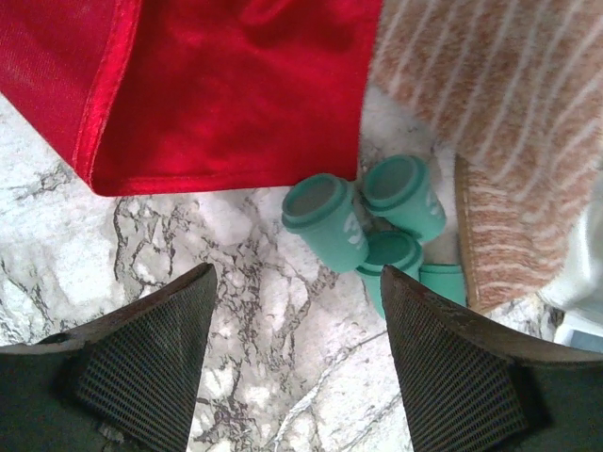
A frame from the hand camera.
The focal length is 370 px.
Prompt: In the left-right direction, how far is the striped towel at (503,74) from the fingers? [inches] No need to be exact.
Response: Right 4 in

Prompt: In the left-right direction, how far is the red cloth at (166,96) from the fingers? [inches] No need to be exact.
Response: Left 2 in

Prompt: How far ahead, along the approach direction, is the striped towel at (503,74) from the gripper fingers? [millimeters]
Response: About 76 mm

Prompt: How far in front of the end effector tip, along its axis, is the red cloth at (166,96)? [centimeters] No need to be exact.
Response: About 6 cm

